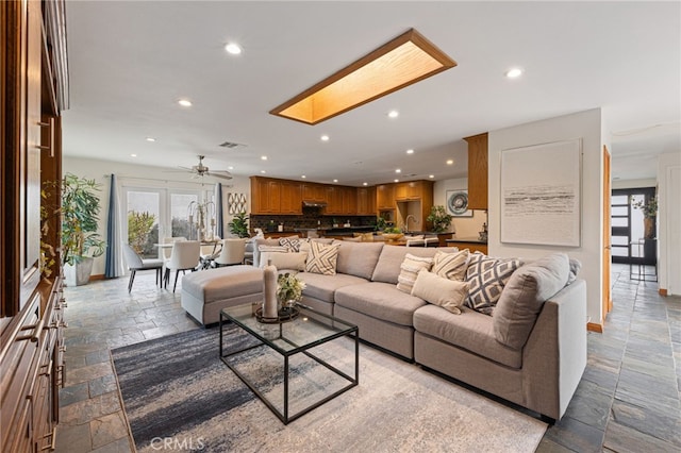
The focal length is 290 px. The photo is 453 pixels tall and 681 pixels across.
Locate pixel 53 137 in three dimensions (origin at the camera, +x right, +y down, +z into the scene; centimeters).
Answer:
(-186, -57, 190)

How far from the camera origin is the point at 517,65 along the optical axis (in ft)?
7.27

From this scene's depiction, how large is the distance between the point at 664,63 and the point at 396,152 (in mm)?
3276

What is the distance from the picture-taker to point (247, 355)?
261cm

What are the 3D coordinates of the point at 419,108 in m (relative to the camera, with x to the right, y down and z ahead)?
(0.84, -1.24, 3.10)

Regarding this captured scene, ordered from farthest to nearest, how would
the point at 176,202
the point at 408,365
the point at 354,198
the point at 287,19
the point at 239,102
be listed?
the point at 354,198
the point at 176,202
the point at 239,102
the point at 408,365
the point at 287,19

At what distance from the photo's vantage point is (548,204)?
3365 mm

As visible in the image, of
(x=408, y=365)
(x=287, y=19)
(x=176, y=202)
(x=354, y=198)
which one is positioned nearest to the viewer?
(x=287, y=19)

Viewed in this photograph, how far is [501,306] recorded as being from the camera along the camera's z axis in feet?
6.24

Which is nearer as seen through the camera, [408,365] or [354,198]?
[408,365]

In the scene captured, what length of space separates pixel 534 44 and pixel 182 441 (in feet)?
10.7

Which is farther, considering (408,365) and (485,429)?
(408,365)

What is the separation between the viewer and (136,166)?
6.32m

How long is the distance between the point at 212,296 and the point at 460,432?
262cm

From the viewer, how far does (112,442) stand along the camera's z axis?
166cm

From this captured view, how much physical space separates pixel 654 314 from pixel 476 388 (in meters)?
3.52

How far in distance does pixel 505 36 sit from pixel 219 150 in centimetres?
432

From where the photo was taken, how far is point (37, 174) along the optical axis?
95 centimetres

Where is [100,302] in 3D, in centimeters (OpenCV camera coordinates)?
(-350, 111, 428)

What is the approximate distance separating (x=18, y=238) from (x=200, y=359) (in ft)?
7.38

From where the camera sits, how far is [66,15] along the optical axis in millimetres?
1693

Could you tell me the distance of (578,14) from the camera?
167cm

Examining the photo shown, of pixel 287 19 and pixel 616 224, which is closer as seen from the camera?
pixel 287 19
